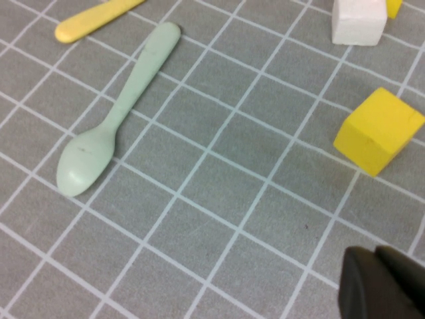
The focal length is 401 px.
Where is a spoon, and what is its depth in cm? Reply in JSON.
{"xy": [116, 113], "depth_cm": 29.7}
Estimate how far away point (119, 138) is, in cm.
29.5
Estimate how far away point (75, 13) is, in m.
0.35
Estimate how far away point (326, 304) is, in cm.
24.0
